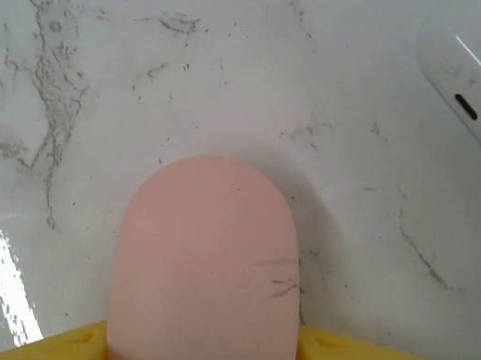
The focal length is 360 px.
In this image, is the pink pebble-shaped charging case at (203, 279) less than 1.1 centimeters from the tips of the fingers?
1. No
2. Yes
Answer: 1
